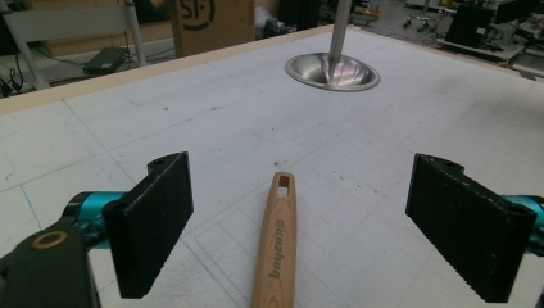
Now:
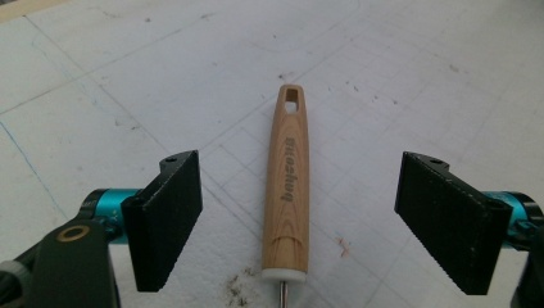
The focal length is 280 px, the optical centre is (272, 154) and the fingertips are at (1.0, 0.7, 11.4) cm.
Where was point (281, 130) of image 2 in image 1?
[273, 212]
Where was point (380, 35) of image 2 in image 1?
[363, 132]
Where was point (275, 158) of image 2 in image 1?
[266, 237]
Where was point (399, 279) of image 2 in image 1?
out of view
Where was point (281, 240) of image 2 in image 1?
out of view
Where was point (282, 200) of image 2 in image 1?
[270, 277]
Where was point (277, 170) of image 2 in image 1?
[267, 248]
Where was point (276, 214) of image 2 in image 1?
[263, 291]
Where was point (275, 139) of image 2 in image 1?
[267, 219]
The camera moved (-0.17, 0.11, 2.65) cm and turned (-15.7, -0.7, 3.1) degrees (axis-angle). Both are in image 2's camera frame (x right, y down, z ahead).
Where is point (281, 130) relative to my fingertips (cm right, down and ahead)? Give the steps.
In image 1: (273, 212)
Lens distortion: small
Corrected for the turn = (273, 212) rotated by (15.7, 0.7, -3.1) degrees = (277, 134)
Shift in x = 277 − 281 = -4 px, too small to triangulate
Depth ≈ 17.1 cm
Right of the camera = (x − centre x) × depth / focal length = (281 − 272) × 17.1 / 280 = 0.5 cm
Down from the camera = (y − centre y) × depth / focal length = (130 − 154) × 17.1 / 280 = -1.5 cm
Offset = (right, down, depth) − fingertips = (0.5, -1.5, 17.1) − (1.0, 0.7, 11.4) = (-0.5, -2.2, 5.7) cm
Would closing now pinch that exact spot? no
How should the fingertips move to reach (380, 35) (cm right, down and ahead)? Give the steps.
In image 1: (363, 132)
Lens distortion: small
Corrected for the turn = (363, 132) rotated by (15.7, 0.7, -3.1) degrees = (369, 45)
Shift in x = 369 − 380 = -11 px
Pixels from centre = 369 − 272 = 97 px
Depth = (focal length × move right − pixels from centre × move ahead) / shift = (280 × (-0.17) − 97 × 2.65) / (-11) = (-47.6 − 257.05) / (-11) = -304.65 / (-11) = 27.7 cm
Right of the camera ≈ 10.8 cm
Down from the camera ≈ -11.9 cm
Offset = (right, down, depth) − fingertips = (10.8, -11.9, 27.7) − (1.0, 0.7, 11.4) = (9.8, -12.6, 16.3) cm
Would closing now pinch that exact spot? no
